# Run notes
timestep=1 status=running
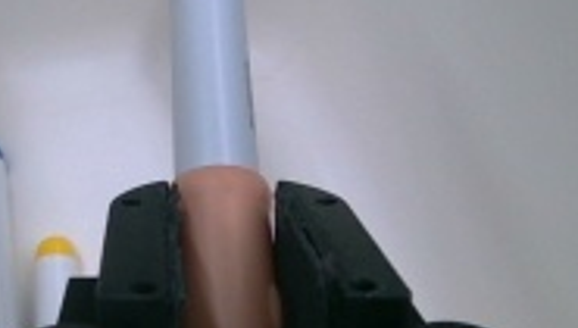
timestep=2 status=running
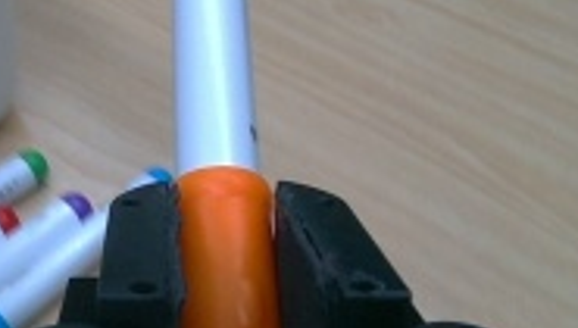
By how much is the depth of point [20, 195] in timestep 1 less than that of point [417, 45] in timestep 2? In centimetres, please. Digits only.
12.4

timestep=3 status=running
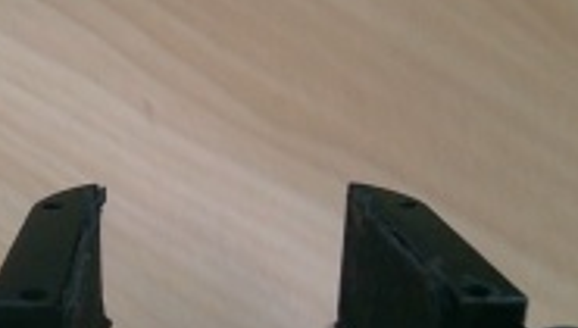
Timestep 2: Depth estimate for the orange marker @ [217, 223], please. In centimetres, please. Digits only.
9.7

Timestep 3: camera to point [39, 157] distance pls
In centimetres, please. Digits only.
19.2

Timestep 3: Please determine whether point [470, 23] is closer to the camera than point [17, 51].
Nope.

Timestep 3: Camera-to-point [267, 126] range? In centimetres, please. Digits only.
21.8

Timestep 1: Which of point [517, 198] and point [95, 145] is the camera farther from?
point [95, 145]

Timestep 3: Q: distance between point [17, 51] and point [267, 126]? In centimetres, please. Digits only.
8.4

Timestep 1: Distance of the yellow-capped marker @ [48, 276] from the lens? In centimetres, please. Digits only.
23.0

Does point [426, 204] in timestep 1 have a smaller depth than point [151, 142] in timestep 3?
Nope.

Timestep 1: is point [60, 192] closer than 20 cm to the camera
Nope.

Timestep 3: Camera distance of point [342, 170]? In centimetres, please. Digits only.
21.6

